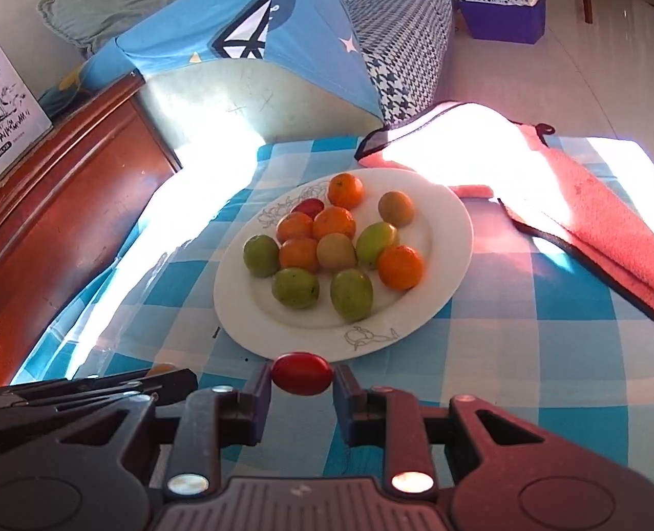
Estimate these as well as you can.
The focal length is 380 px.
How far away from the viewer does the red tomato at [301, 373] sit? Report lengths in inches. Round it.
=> That's 5 inches.
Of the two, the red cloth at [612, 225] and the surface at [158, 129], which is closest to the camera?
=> That's the red cloth at [612, 225].
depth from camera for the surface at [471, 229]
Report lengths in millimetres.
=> The depth is 253 millimetres.
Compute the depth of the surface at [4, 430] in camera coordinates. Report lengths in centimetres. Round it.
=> 9 centimetres.
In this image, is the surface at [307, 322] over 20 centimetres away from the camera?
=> yes
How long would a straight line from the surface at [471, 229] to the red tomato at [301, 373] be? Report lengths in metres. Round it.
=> The distance is about 0.18 metres.
